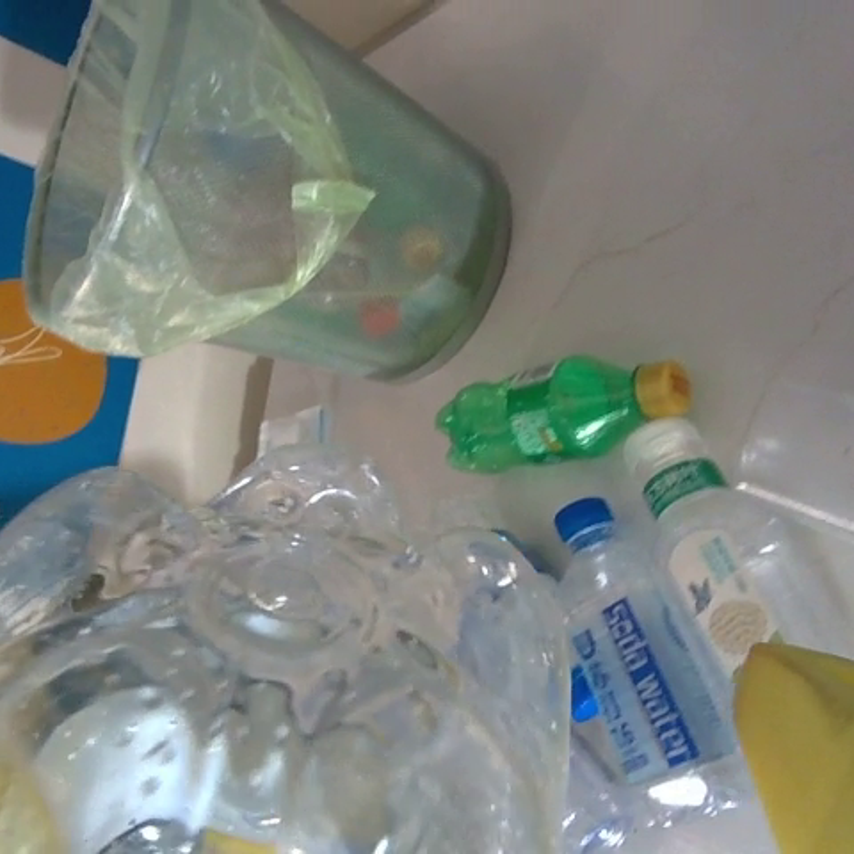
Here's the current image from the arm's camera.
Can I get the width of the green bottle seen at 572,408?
0.054m.

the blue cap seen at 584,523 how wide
0.029m.

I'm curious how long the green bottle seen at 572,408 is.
0.157m.

